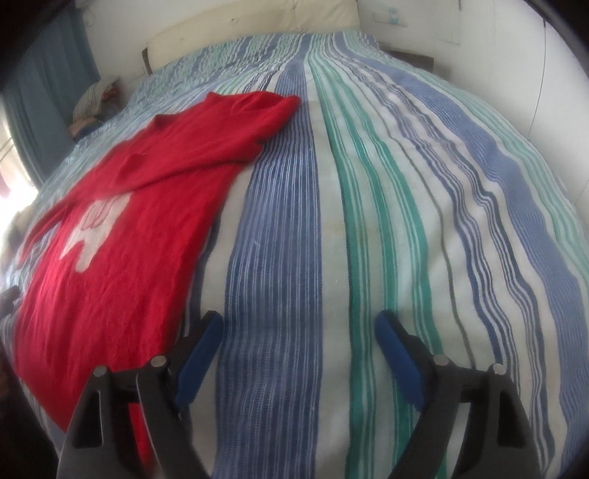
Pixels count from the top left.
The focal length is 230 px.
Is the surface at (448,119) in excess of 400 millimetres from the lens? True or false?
False.
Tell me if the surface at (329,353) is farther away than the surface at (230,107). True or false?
False.
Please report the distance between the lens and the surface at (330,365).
86 millimetres.
